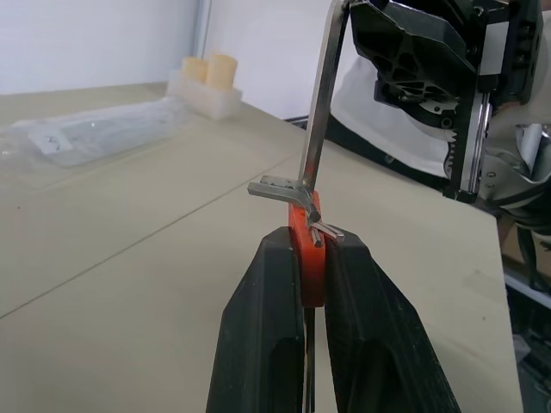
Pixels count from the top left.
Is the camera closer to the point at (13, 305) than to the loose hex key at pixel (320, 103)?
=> nope
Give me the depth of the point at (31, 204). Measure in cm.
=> Somewhere near 34.2cm.
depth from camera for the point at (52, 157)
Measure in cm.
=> 40.8cm.
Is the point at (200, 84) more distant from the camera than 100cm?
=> nope
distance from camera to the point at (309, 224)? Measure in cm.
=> 8.8cm.
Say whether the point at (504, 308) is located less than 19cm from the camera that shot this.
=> nope
